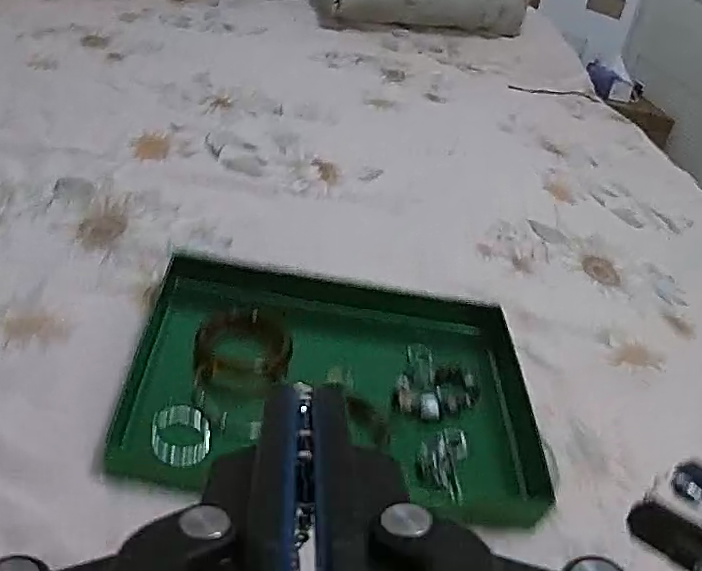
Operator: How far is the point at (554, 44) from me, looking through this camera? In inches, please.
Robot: Close to 58.3 in.
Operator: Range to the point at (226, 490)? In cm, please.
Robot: The depth is 9.2 cm.
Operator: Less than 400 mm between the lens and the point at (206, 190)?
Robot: no
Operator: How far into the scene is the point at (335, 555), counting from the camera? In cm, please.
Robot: About 8.1 cm.
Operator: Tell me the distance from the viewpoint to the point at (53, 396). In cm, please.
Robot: Close to 39.6 cm.
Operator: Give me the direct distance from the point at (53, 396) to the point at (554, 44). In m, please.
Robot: That's roughly 1.504 m.
